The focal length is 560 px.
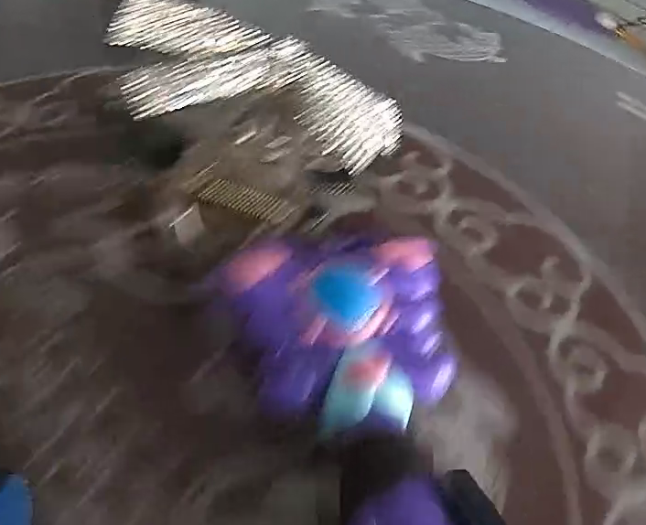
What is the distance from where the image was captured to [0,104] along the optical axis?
208 millimetres

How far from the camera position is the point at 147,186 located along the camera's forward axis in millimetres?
179

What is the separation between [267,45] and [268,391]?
0.296 ft

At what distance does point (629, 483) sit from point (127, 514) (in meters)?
0.13

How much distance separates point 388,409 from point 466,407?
0.04 m

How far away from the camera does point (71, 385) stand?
0.415 feet

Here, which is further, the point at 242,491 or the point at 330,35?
the point at 330,35

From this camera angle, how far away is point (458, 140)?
0.725ft

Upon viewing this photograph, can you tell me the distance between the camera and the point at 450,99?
24.4 cm

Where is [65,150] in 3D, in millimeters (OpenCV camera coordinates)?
(-93, -43, 189)

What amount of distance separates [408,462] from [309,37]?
22.5cm

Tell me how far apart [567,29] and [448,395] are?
6.597 feet

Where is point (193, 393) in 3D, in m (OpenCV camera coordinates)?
(-0.031, 0.032, 0.131)

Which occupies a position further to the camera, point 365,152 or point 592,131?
point 592,131

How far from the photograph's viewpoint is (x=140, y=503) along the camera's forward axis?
110mm

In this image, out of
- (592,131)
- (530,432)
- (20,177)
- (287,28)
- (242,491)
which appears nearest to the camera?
(242,491)

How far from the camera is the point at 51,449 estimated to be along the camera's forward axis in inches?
4.51

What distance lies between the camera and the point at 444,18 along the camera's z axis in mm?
315

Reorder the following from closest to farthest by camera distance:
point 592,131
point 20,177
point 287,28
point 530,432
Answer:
point 530,432 → point 20,177 → point 592,131 → point 287,28

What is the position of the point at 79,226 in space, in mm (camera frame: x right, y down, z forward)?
(-75, -12, 164)

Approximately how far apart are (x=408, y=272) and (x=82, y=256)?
0.306 ft

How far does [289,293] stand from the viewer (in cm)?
12.7

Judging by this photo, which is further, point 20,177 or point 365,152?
point 20,177
